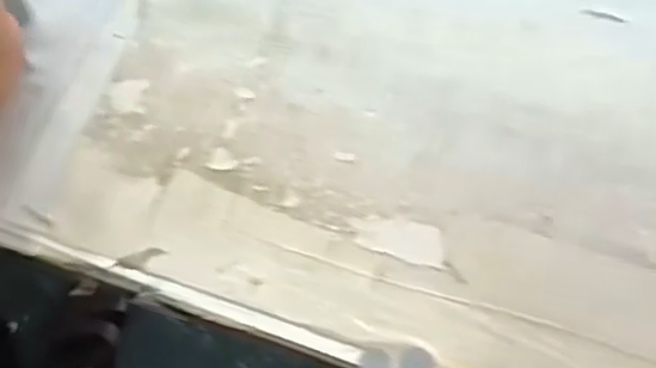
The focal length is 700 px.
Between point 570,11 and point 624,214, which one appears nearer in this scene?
point 624,214

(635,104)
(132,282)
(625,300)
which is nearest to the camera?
(132,282)

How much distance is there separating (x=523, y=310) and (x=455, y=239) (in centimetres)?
5.1

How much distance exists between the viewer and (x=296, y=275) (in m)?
0.398

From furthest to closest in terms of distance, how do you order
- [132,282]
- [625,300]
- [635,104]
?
[635,104] > [625,300] > [132,282]

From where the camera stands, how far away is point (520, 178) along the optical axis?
0.448 m

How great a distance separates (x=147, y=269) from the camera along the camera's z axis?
0.389 meters

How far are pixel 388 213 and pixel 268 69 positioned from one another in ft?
0.404

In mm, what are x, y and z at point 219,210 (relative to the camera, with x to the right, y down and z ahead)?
(-64, 16, 412)

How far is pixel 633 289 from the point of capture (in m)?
0.426

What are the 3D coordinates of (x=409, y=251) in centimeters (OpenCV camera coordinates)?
(4.5, 3.8, 41.5)

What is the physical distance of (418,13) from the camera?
0.503m

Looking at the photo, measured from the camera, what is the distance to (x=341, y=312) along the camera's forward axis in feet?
1.283

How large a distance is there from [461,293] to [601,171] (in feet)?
0.404

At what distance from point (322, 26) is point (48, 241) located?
23.4cm

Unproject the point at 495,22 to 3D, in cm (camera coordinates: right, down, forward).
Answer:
(11.6, -11.4, 50.4)

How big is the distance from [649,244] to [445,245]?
0.118 m

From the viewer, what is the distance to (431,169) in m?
0.444

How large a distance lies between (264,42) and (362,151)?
4.02 inches

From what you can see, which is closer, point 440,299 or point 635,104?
point 440,299

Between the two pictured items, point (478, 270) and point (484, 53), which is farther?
point (484, 53)

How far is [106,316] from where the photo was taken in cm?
105.8

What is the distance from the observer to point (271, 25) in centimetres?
47.8
